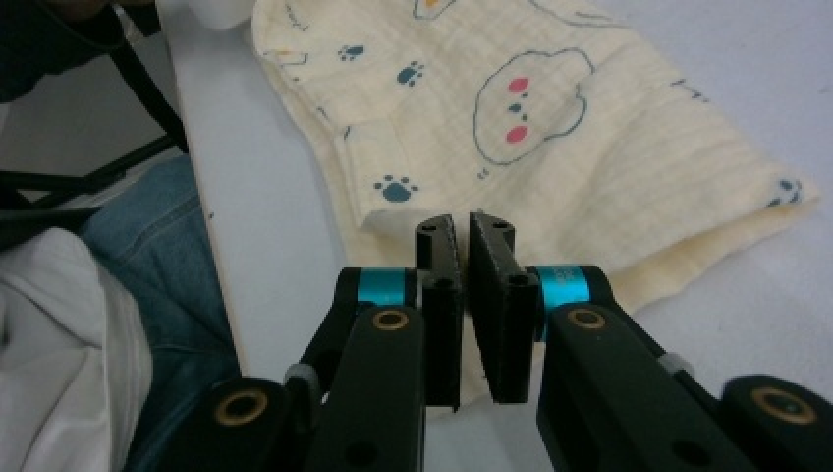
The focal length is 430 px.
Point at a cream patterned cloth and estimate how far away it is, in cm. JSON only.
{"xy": [503, 109], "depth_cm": 17.9}
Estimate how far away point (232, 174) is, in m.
0.217
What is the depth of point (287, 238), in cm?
18.3
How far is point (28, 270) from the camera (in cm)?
30.0
